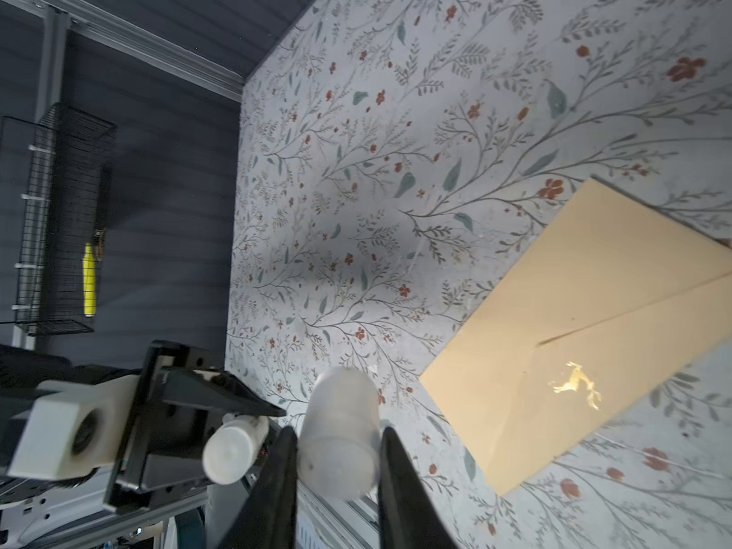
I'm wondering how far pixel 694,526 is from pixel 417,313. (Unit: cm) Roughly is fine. 22
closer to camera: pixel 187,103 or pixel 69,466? pixel 69,466
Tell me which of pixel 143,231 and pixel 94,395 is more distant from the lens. pixel 143,231
